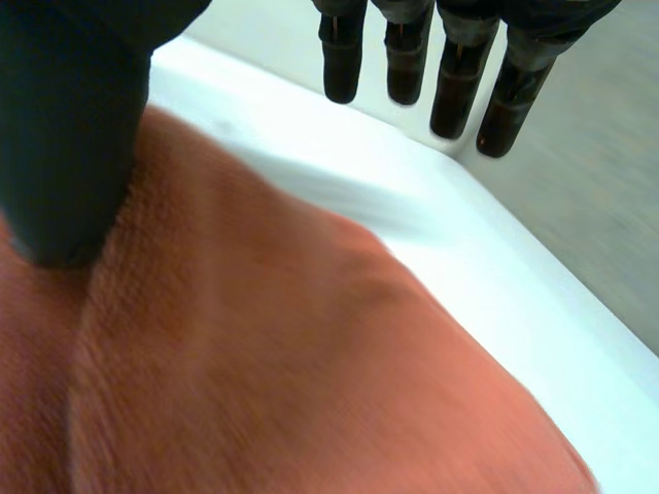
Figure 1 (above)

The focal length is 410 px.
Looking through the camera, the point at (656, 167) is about 23.6 inches away.
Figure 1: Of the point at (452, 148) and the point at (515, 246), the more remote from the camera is the point at (452, 148).
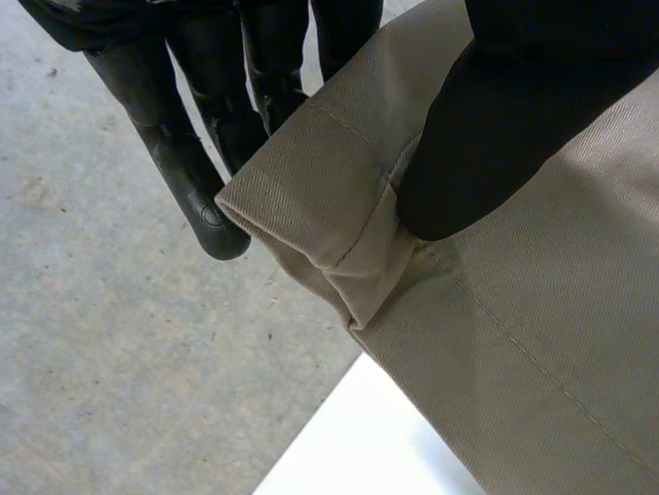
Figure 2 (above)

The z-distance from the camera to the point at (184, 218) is 18.7 inches.
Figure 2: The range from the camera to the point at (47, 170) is 18.0 inches.
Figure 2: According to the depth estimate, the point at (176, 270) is 18.5 inches from the camera.
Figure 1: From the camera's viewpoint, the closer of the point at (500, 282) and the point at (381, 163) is the point at (500, 282).
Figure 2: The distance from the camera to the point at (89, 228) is 18.1 inches.
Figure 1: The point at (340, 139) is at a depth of 20.6 inches.
